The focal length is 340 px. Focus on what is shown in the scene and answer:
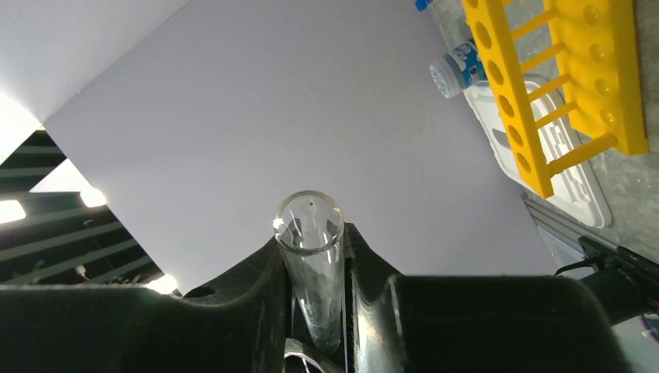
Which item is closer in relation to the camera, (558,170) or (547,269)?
(558,170)

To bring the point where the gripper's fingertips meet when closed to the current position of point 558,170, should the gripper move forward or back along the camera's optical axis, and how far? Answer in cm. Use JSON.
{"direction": "forward", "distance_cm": 15.8}

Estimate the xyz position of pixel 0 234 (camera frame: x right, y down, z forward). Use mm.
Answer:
(-1923, 283, 1916)

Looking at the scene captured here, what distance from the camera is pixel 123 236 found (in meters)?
2.49

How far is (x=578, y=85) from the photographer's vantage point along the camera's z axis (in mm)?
305

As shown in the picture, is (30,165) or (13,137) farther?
(30,165)

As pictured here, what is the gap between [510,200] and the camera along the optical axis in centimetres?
71.2

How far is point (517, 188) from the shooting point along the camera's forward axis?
2.317 feet

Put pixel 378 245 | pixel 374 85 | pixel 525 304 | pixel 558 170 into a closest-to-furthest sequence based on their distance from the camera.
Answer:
pixel 525 304 → pixel 558 170 → pixel 374 85 → pixel 378 245

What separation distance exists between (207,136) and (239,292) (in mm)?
746

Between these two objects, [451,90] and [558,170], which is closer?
[558,170]

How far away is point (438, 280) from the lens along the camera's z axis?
3.5cm

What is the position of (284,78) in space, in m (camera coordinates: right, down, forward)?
(-0.108, -0.227, 0.715)

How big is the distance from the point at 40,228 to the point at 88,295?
2755 mm

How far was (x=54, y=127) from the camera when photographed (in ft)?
2.57

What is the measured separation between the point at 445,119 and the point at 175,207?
64.3cm

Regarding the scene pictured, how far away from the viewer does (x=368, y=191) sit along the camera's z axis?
2.428 feet

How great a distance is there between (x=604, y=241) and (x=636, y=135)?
0.25 metres

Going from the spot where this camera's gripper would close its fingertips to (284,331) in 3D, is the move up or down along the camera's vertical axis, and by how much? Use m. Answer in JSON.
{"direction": "down", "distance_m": 0.031}

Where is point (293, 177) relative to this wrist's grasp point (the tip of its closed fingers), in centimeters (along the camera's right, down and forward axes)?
(-8.8, -3.5, 60.2)

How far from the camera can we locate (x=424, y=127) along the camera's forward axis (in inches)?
27.67

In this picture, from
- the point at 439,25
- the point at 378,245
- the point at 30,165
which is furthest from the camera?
the point at 30,165

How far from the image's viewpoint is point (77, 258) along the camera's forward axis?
2.23m

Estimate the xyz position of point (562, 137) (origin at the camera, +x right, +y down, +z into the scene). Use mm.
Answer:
(265, -55, 391)

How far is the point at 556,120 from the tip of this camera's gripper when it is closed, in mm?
364

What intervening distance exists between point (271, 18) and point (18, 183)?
2387 millimetres

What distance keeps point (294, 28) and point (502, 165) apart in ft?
1.67
